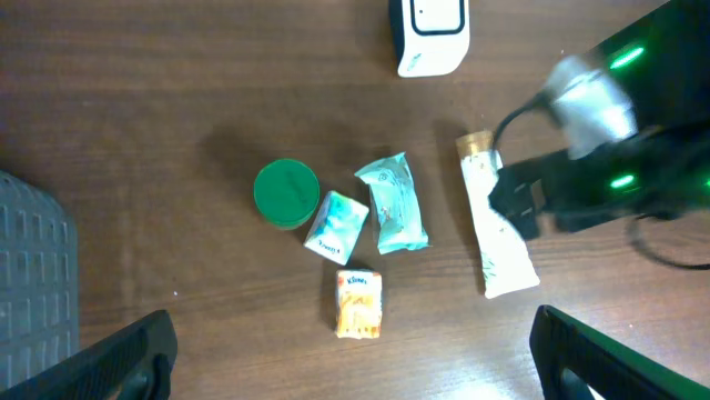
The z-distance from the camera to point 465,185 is 49.4 centimeters.
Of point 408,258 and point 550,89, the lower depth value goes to point 550,89.
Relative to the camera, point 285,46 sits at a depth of 47.5 centimeters.
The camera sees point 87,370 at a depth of 6.5 centimeters.
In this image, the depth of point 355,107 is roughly 48.1 centimeters.
